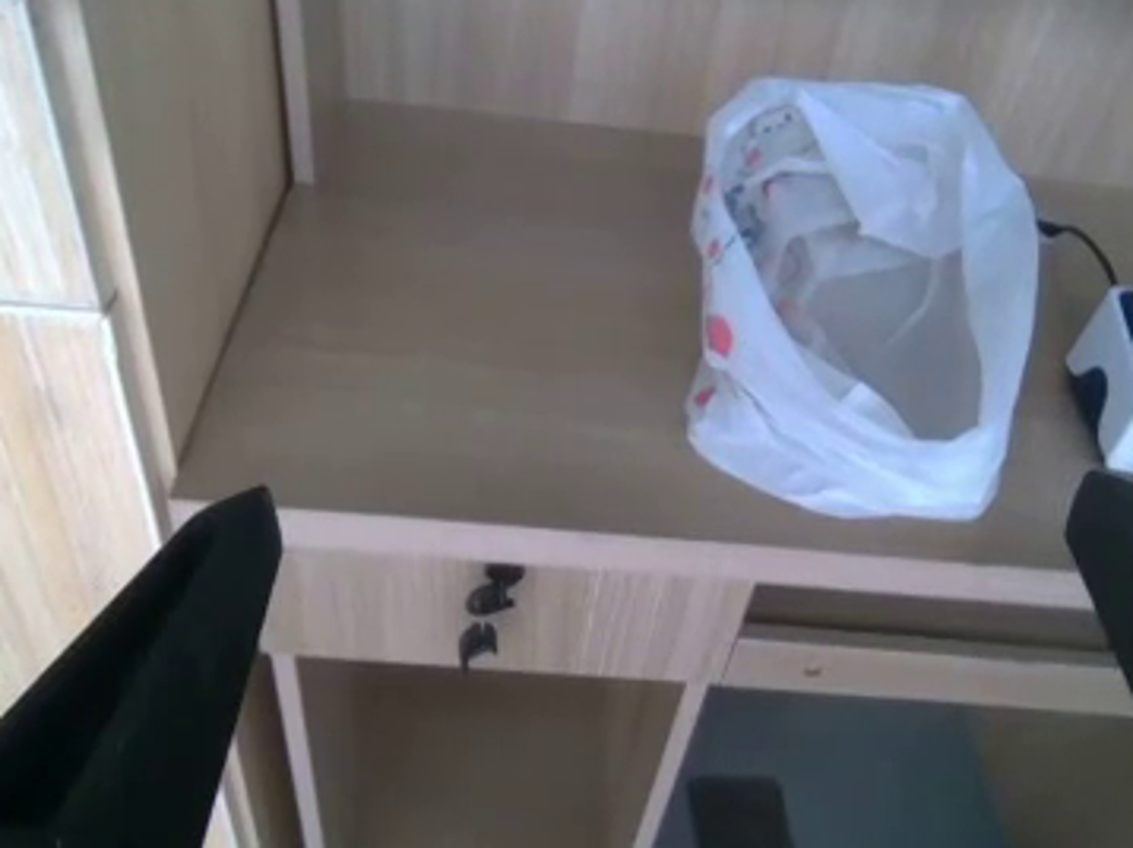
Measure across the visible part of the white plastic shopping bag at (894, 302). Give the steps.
Real span ≈ 18.5 cm
Endpoints: (699, 289), (1034, 312)
Apparent span = √((1034 - 699)² + (312 - 289)²) = 336 px
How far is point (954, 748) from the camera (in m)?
1.192
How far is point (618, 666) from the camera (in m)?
0.615
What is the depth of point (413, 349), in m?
0.591
